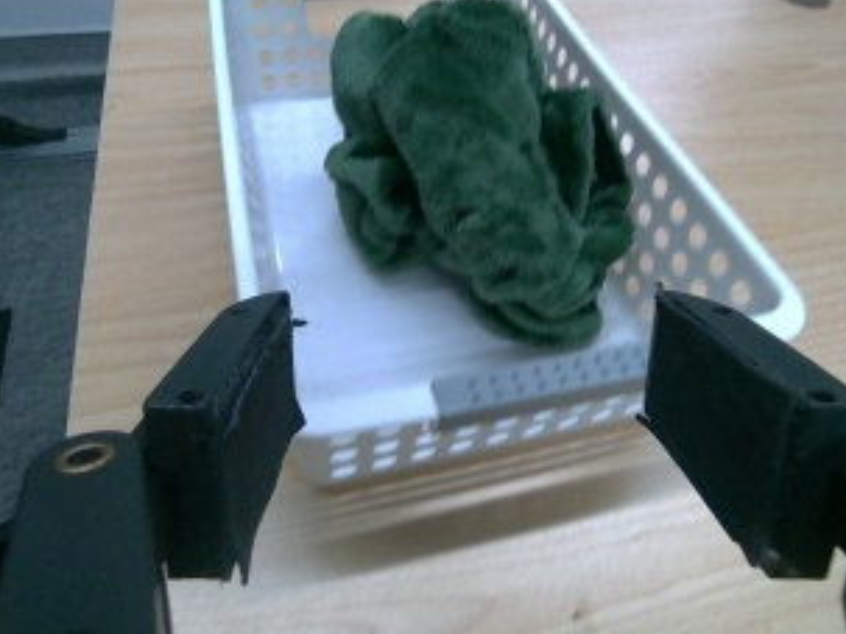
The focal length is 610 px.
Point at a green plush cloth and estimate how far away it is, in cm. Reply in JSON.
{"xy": [476, 166], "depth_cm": 22.0}
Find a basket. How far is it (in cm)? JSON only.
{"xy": [423, 389], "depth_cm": 16.2}
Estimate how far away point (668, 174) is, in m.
0.238
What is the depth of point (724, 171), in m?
0.351
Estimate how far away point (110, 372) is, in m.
0.244
